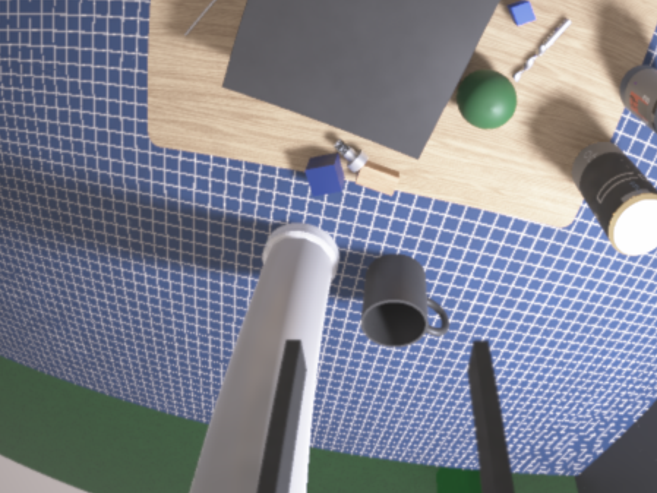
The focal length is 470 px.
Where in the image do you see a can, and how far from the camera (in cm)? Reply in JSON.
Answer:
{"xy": [621, 198], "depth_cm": 34.2}

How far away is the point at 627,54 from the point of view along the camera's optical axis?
0.364 meters

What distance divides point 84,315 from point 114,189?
0.274 metres

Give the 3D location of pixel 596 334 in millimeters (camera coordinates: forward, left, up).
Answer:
(579, -381, -126)

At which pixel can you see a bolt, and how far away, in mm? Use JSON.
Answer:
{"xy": [351, 155], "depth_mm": 459}

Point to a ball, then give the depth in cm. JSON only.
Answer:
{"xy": [486, 98], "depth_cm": 36.8}

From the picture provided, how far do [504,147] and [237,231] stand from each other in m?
0.320

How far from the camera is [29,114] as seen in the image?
1.612 ft

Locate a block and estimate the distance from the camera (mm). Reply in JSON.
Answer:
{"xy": [521, 12], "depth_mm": 349}

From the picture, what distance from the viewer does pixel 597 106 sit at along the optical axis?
40.1cm

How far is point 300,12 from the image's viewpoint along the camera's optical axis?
12.68 inches

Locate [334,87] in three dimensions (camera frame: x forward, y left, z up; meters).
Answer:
(0.354, -0.003, 0.126)

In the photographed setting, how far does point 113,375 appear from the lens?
78.3cm

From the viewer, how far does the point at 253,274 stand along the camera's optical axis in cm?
59.0

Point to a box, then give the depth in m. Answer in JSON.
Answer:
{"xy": [375, 12], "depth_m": 0.315}

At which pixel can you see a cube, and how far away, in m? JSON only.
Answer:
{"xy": [325, 174], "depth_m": 0.460}

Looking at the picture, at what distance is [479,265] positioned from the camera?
537mm

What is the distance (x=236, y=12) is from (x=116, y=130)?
0.201 m

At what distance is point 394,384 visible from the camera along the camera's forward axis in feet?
2.249
